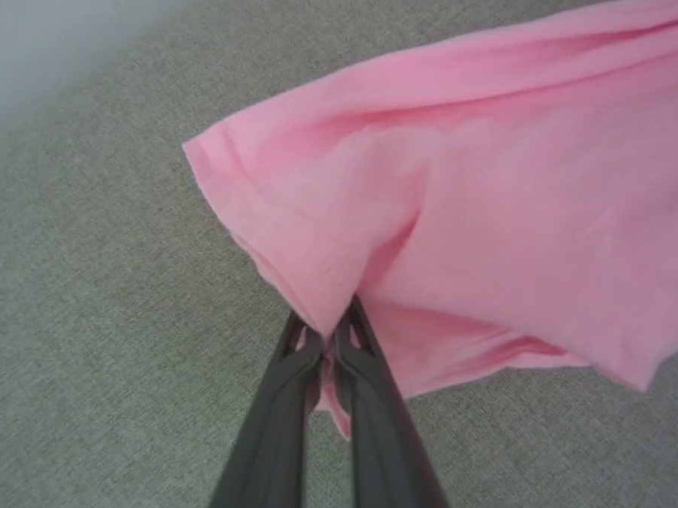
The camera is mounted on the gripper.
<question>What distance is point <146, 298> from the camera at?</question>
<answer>Depth: 16.9 cm.</answer>
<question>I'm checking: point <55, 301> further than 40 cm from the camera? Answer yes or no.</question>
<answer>no</answer>
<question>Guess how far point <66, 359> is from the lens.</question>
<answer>Maybe 16.4 cm.</answer>
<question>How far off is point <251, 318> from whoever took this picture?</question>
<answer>I'd estimate 16.6 cm.</answer>
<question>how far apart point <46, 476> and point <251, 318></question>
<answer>Straight line: 11.0 cm.</answer>
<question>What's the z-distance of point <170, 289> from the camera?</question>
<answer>It's roughly 17.0 cm from the lens.</answer>
